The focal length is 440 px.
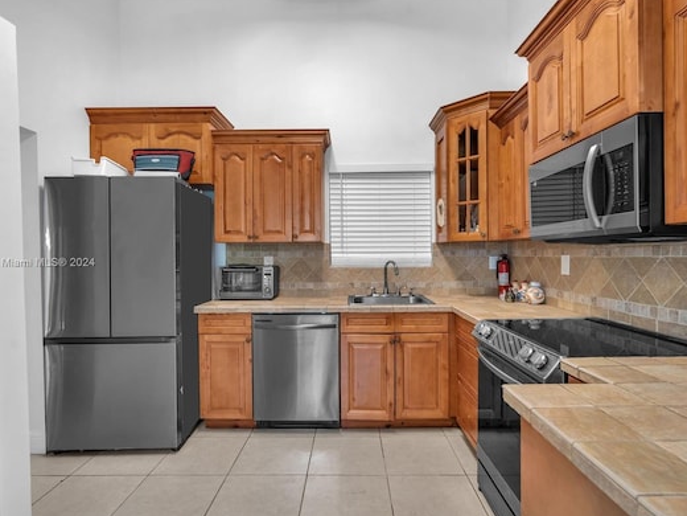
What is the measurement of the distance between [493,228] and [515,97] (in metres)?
0.88

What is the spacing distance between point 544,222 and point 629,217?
2.21 ft

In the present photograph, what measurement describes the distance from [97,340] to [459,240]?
260cm

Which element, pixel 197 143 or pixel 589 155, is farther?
pixel 197 143

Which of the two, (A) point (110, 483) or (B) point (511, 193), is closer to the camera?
(A) point (110, 483)

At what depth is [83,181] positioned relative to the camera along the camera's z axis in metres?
2.85

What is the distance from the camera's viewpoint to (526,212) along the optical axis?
274 centimetres

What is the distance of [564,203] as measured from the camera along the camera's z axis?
1972 millimetres

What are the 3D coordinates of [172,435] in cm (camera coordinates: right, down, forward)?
(-111, 116, 289)

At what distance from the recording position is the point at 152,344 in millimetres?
2903

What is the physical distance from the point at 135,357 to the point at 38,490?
2.75 feet

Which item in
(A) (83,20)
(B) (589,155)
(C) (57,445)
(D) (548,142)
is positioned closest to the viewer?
(B) (589,155)

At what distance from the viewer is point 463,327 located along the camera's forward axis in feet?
9.55

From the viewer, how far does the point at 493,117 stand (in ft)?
10.1

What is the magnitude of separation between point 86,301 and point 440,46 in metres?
3.39

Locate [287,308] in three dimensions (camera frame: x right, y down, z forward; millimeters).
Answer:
(-401, 365, 3181)

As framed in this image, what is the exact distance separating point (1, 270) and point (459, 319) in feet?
8.23

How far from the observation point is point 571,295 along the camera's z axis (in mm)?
2769

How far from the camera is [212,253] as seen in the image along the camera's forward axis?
374cm

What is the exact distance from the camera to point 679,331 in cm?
188

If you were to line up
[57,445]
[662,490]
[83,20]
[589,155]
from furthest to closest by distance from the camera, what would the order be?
[83,20] > [57,445] > [589,155] > [662,490]

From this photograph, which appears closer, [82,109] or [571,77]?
[571,77]

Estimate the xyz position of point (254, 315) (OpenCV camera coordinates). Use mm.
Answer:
(-645, 418, 3222)
